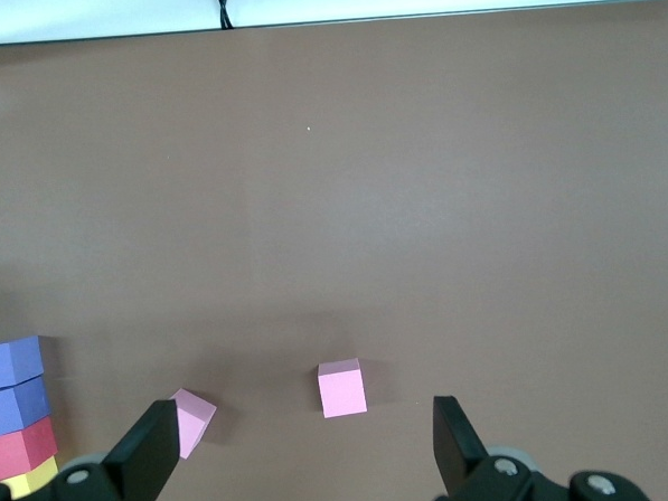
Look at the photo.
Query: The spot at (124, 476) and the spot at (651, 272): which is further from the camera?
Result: The spot at (651, 272).
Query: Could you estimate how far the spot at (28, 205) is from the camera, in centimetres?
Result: 67 cm.
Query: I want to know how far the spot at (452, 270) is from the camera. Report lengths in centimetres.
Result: 66 cm.
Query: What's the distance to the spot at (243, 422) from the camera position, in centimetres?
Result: 67 cm.
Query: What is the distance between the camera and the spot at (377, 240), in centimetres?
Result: 66 cm.
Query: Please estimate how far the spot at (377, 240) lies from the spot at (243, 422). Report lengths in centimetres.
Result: 35 cm.
